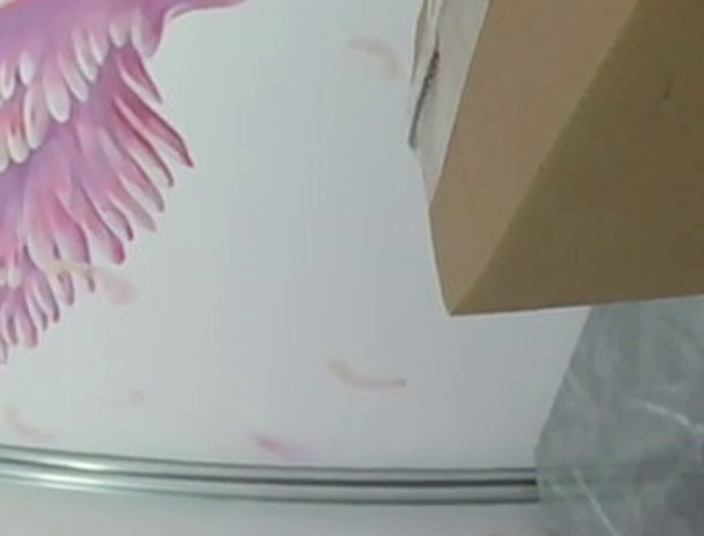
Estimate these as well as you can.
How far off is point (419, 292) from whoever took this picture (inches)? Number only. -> 26.8
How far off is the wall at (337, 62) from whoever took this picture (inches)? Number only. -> 20.3
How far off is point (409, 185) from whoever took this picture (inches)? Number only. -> 23.3
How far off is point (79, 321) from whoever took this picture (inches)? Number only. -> 29.0
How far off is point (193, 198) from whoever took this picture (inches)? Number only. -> 24.2
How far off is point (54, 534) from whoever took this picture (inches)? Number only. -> 35.0
